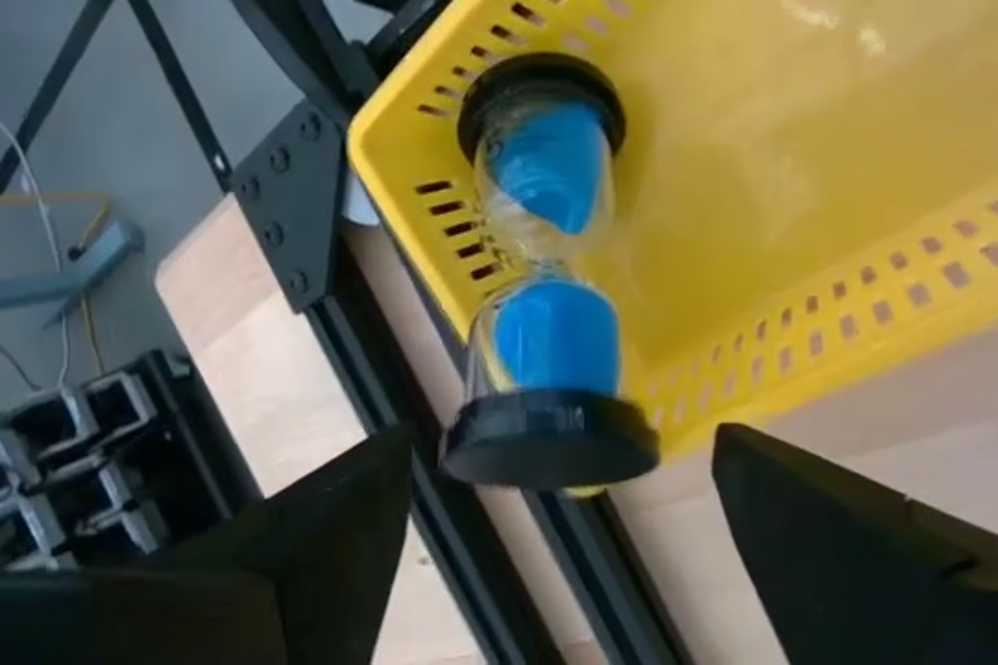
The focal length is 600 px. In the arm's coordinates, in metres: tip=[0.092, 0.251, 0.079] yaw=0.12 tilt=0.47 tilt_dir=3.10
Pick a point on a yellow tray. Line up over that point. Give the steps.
Yellow tray: at (815, 169)
Going straight down, the gripper lands at: (568, 435)
Gap right in the image: about 0.035 m
Gap up in the image: about 0.049 m
Image right, in the arm's axes = (cos(yaw), sin(yaw)) = (cos(0.12), sin(0.12)) = (0.993, 0.120)
Image up, in the arm's axes = (-sin(yaw), cos(yaw)) = (-0.120, 0.993)
Move = gap right * image right + gap up * image up = 0.035 * (0.993, 0.120) + 0.049 * (-0.120, 0.993) = (0.029, 0.053) m
Target = tip + move = (0.092, 0.251) + (0.029, 0.053) = (0.121, 0.304) m
Distance to move = sqrt(0.029^2 + 0.053^2) = 0.060 m
Lined up to begin with (within 0.02 m)? 0.060 >= 0.02, so no
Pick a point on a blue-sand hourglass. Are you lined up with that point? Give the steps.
Blue-sand hourglass: at (547, 278)
Going straight down, the gripper lands at: (568, 435)
Gap right in the image: about -0.017 m
Gap up in the image: about 0.024 m
Image right, in the arm's axes = (cos(yaw), sin(yaw)) = (cos(0.12), sin(0.12)) = (0.993, 0.120)
Image up, in the arm's axes = (-sin(yaw), cos(yaw)) = (-0.120, 0.993)
Move = gap right * image right + gap up * image up = -0.017 * (0.993, 0.120) + 0.024 * (-0.120, 0.993) = (-0.020, 0.022) m
Target = tip + move = (0.092, 0.251) + (-0.020, 0.022) = (0.072, 0.273) m
Distance to move = sqrt((-0.020)^2 + 0.022^2) = 0.030 m
Lined up (within 0.02 m)? 0.030 >= 0.02, so no
